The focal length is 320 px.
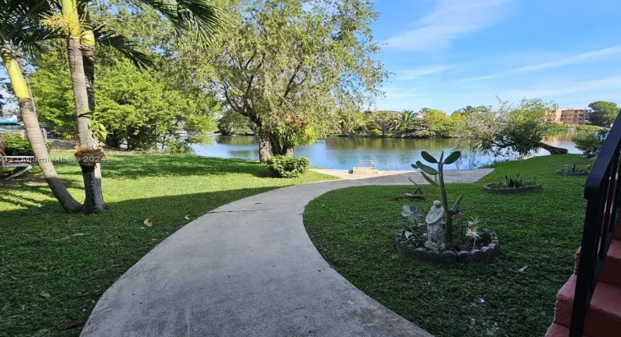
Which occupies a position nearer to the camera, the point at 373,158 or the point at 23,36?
the point at 23,36

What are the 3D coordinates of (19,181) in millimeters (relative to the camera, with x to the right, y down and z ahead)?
(-7389, 307, 8881)

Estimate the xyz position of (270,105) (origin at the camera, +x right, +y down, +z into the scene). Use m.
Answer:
(-1.16, -1.90, 9.74)

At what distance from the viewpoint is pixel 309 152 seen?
2820cm

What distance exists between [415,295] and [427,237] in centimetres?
96

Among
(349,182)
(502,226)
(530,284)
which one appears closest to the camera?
(530,284)

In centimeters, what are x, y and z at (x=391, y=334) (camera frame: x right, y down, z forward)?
(54, 110, 212)

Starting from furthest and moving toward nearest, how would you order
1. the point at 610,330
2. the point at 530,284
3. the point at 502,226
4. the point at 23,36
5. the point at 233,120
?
the point at 233,120, the point at 23,36, the point at 502,226, the point at 530,284, the point at 610,330

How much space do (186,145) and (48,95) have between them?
26.5 feet

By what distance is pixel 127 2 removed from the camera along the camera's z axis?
5.49 metres

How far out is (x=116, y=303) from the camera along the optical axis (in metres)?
2.74

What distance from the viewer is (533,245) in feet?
11.1

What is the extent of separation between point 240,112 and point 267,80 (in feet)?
7.91

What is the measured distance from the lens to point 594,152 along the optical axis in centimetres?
1346

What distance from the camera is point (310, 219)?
17.0 feet

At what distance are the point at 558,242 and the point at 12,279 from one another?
218 inches

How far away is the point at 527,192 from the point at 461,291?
16.1ft

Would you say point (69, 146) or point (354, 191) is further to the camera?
point (69, 146)

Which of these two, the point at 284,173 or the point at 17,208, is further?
the point at 284,173

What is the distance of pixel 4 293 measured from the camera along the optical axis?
118 inches

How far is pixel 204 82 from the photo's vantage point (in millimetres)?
10592

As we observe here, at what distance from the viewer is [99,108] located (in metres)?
18.5

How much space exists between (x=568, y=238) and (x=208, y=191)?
7170mm
